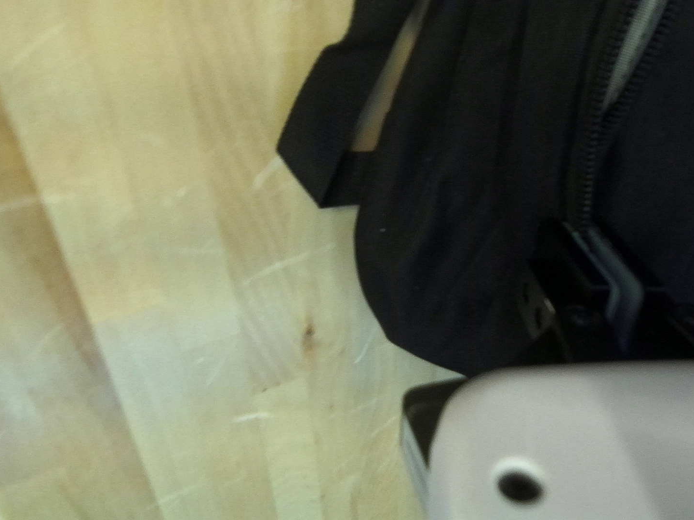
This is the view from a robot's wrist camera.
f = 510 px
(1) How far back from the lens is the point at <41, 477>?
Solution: approximately 8.9 inches
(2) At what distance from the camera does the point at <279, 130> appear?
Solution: approximately 8.1 inches
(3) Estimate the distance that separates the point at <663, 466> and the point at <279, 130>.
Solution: approximately 6.9 inches
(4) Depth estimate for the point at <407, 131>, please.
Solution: approximately 7.1 inches
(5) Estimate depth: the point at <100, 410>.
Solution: approximately 8.8 inches
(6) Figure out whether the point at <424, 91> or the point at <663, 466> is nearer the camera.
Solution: the point at <663, 466>
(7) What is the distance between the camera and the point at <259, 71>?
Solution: approximately 7.5 inches
